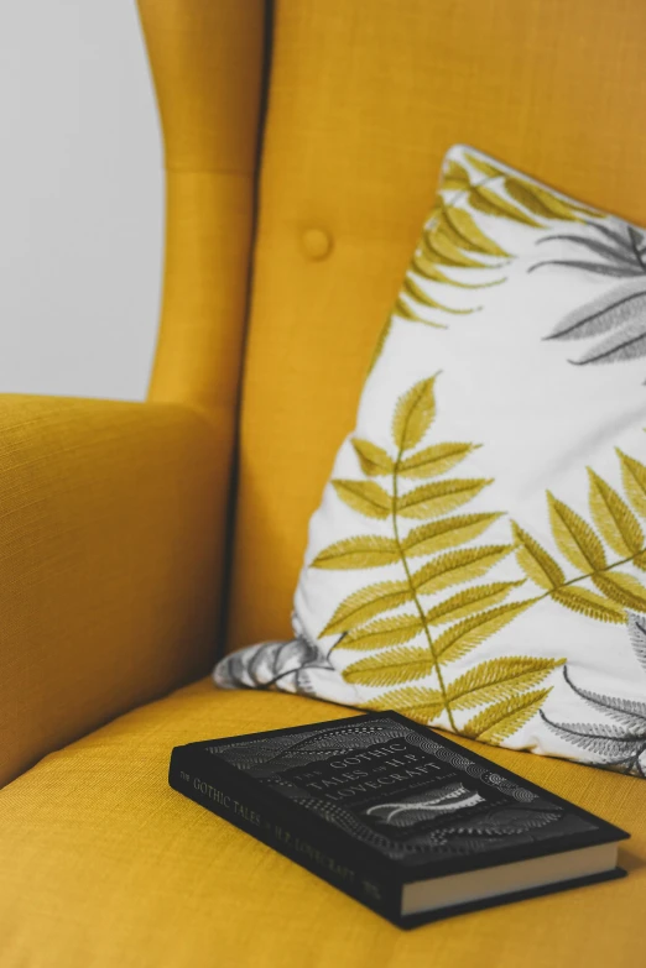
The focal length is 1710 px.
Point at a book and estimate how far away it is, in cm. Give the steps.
Position in the image: (399, 815)
Edges: (172, 763), (621, 870)
Span in pixels = sqrt((621 - 172)^2 + (870 - 763)^2) = 462 px
Physical span ≈ 25.0 cm
Depth = focal length * physical span / span in pixels = 1710 * 25.0 / 462 = 92.5 cm
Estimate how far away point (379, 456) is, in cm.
122.2
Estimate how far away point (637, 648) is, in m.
1.107
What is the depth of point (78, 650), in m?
1.170
